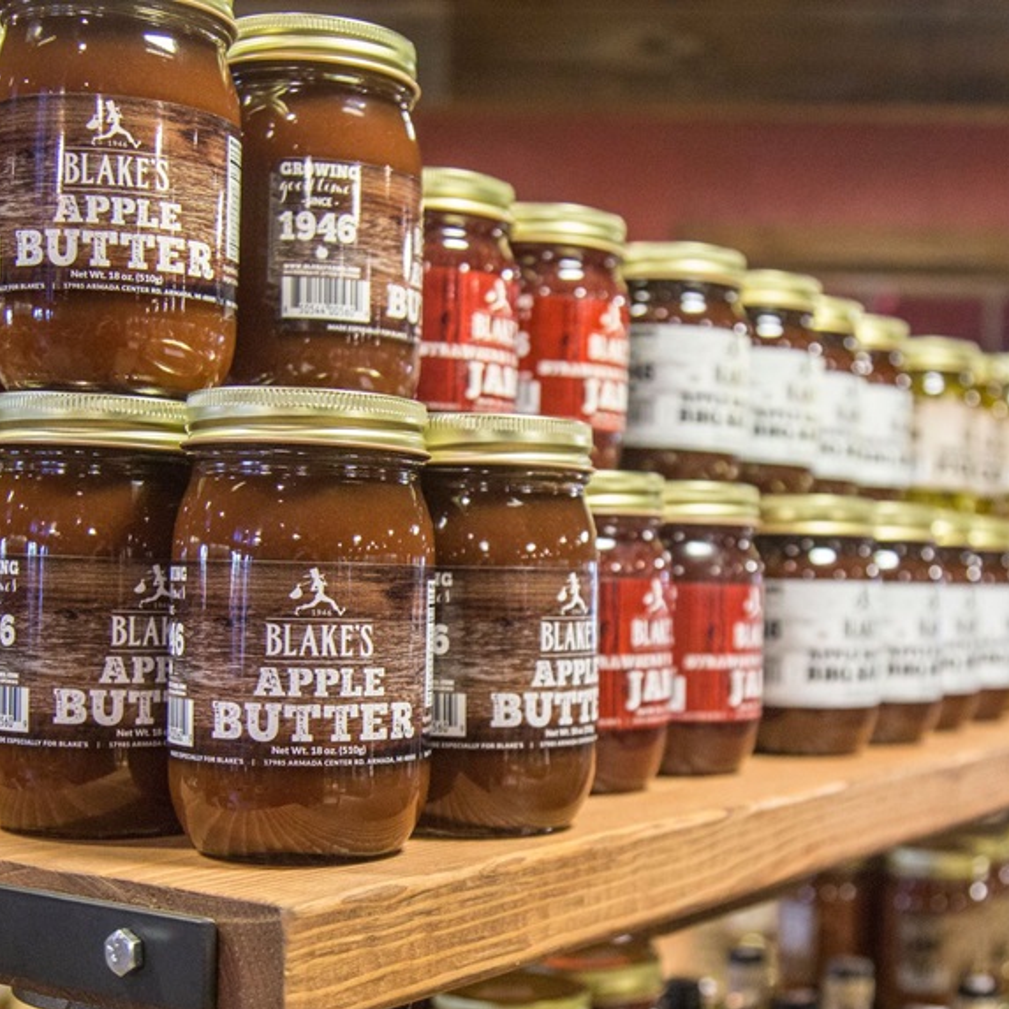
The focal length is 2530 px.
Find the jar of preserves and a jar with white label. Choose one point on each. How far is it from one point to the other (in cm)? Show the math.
Jar of preserves: at (298, 624), depth ≈ 80.8 cm
Jar with white label: at (819, 626), depth ≈ 117.0 cm
Difference in the image plane ≈ 21.2 cm
Depth difference = 117.0 - 80.8 = 36.2 cm
Total distance = √(difference in the image plane² + depth difference²) = √(21.2² + 36.2²) = 42.0 cm
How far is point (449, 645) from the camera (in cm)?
88.8
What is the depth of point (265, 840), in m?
0.821
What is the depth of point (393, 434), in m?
0.829
